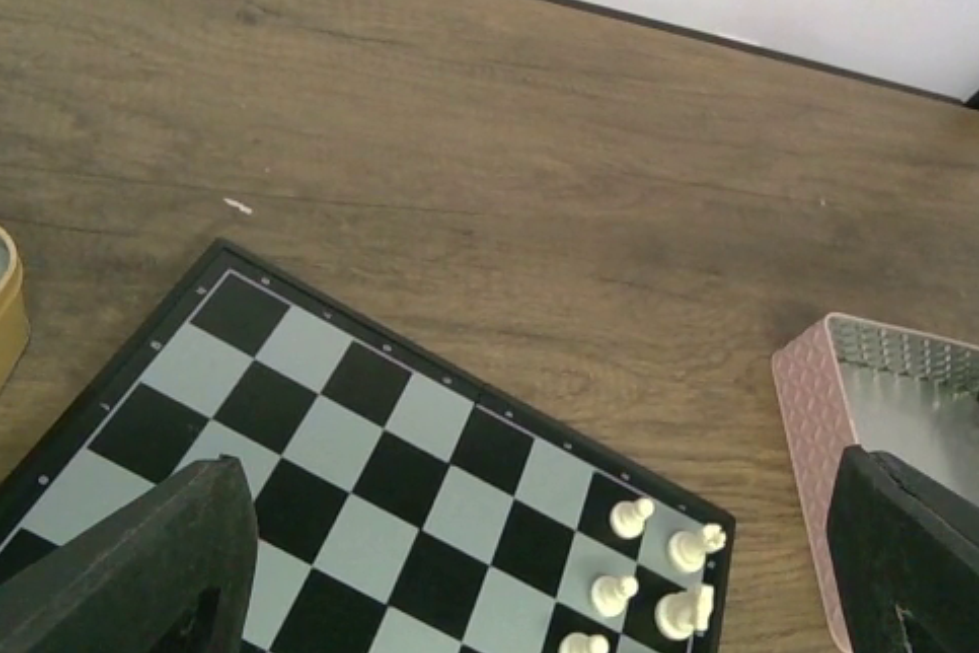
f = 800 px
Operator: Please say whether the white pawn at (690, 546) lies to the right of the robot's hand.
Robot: yes
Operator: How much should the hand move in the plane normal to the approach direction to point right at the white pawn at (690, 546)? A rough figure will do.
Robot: 7 centimetres right, 22 centimetres down
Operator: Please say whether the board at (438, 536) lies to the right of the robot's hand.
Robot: no
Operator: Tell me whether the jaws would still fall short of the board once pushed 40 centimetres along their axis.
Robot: no
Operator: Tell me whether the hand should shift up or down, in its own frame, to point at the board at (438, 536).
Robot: down
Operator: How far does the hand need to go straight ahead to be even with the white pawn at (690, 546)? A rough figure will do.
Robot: 19 centimetres
